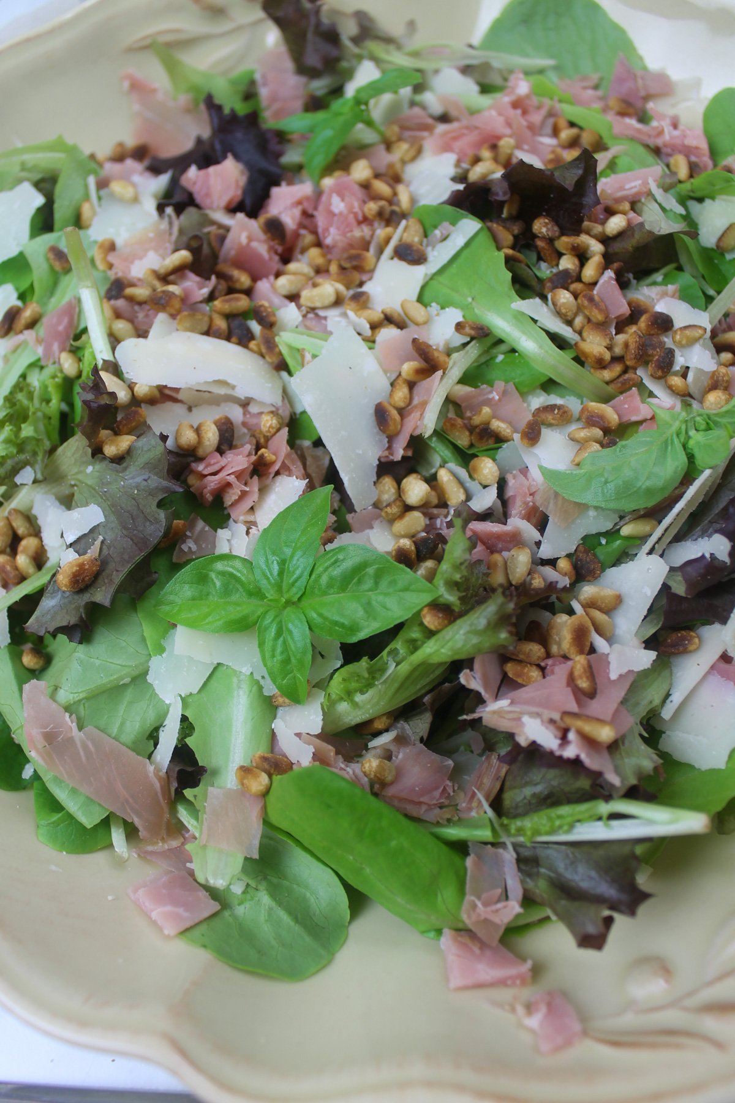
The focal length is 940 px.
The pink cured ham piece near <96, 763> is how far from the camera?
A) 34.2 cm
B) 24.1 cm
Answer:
B) 24.1 cm
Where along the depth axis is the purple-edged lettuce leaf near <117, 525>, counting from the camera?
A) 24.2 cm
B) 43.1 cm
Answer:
A) 24.2 cm
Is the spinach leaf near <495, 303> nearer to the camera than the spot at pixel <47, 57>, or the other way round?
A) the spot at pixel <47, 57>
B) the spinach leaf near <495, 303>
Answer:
B) the spinach leaf near <495, 303>
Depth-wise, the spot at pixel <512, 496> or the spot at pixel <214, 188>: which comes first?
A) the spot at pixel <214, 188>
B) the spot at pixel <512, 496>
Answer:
B) the spot at pixel <512, 496>
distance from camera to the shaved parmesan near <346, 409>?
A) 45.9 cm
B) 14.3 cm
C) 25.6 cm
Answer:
C) 25.6 cm
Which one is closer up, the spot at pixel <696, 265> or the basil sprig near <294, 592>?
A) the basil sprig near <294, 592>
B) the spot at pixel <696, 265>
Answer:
A) the basil sprig near <294, 592>
